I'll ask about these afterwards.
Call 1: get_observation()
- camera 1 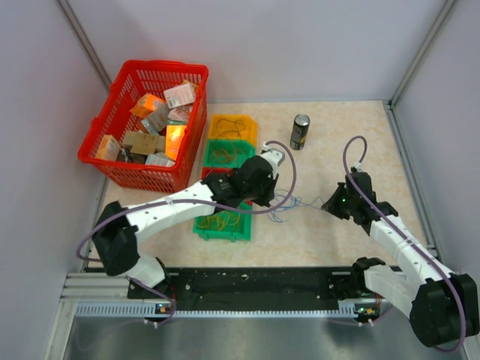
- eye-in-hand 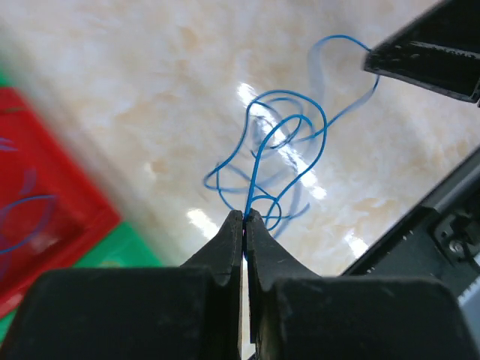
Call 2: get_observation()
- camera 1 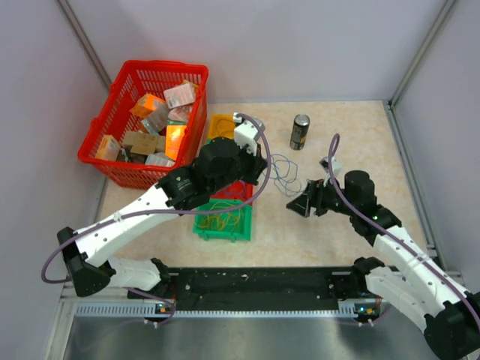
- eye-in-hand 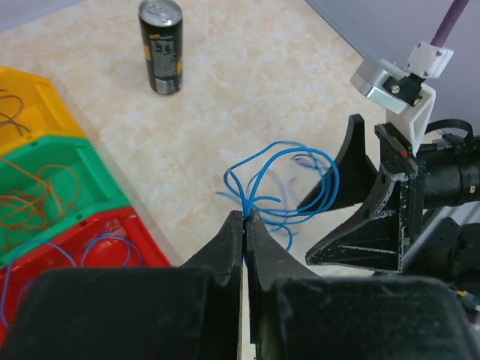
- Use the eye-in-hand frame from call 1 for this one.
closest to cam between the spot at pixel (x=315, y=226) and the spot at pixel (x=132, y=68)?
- The spot at pixel (x=132, y=68)
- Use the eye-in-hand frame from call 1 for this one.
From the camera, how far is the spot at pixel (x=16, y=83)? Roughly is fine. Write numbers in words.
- Twenty-two centimetres
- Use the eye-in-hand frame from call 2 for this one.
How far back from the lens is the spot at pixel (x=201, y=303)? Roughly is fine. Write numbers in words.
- Four centimetres
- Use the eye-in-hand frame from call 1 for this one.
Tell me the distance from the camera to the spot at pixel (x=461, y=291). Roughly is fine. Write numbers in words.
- Thirty-five centimetres
